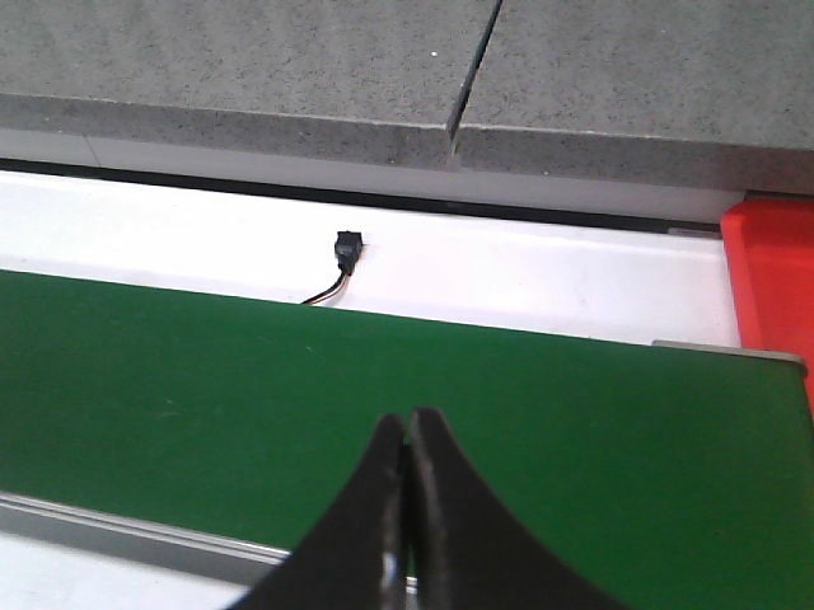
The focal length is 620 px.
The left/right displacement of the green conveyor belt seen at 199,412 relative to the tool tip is 0.118 m to the left.
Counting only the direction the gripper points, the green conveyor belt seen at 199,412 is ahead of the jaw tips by 0.205 m.
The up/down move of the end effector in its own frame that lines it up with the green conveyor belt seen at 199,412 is 0.116 m down.
